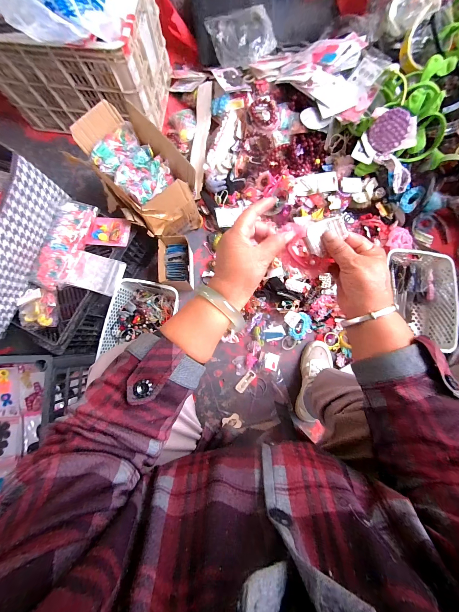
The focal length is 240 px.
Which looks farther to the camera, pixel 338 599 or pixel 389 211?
pixel 389 211

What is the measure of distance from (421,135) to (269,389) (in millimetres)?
883

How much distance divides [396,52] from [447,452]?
108.9 centimetres

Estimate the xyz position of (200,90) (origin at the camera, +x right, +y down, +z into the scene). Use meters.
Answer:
(-0.102, -0.753, 0.840)

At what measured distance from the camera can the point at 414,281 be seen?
30.77 inches

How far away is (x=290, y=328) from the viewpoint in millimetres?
759

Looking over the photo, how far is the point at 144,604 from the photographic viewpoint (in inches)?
5.65

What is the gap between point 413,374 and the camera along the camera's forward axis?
0.260 m

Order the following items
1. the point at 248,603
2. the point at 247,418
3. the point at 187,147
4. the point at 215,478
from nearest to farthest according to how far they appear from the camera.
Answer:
the point at 248,603 < the point at 215,478 < the point at 247,418 < the point at 187,147

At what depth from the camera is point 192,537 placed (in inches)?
7.51

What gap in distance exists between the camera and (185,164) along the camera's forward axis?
0.620 metres

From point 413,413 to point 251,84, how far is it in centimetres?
101.1

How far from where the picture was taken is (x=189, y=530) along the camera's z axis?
0.197m

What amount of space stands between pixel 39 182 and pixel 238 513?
0.718 metres

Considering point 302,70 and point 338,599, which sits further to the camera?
point 302,70

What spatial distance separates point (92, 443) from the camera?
0.231 meters

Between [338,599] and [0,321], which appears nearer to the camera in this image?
[338,599]

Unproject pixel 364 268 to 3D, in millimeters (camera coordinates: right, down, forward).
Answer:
(156, -44, 279)

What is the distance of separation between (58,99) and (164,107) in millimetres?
348

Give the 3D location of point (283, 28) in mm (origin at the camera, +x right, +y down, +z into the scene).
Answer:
(198, -1027, 887)

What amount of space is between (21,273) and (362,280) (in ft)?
2.396

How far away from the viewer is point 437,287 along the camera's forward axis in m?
0.778

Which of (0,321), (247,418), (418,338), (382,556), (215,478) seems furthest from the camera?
(247,418)
